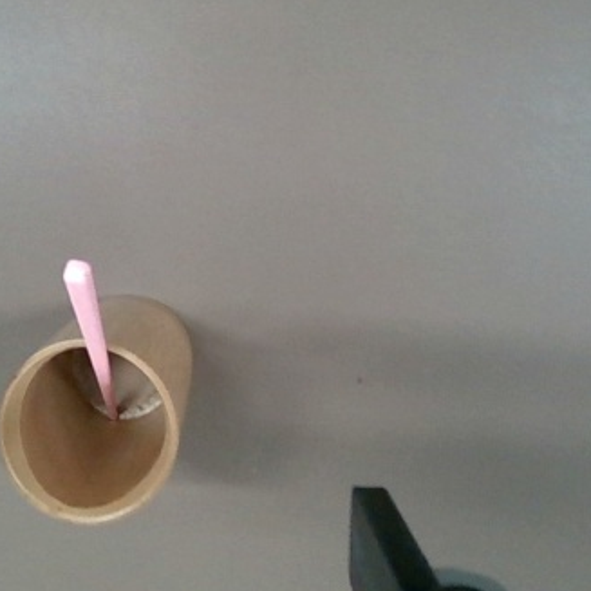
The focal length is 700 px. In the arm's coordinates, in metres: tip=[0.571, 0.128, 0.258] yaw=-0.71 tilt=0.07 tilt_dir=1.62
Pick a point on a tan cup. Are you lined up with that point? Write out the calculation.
Tan cup: pixel (87, 467)
Going straight down, the gripper lands at: (198, 320)
Offset right in the picture ≈ -0.054 m
Offset up in the picture ≈ -0.062 m
Picture right, in the arm's axes = (cos(yaw), sin(yaw)) = (cos(-0.71), sin(-0.71)) = (0.758, -0.652)
Picture up, in the arm's axes = (-sin(yaw), cos(yaw)) = (0.652, 0.758)
Move = offset right × picture right + offset up × picture up = -0.054 × (0.758, -0.652) + (-0.062) × (0.652, 0.758) = (-0.081, -0.012) m
Goal = tip + move = (0.571, 0.128) + (-0.081, -0.012) = (0.490, 0.116) m
Distance to move = √((-0.081)² + (-0.012)²) = 0.082 m
Lined up (within 0.02 m)? 0.082 ≥ 0.02, so no
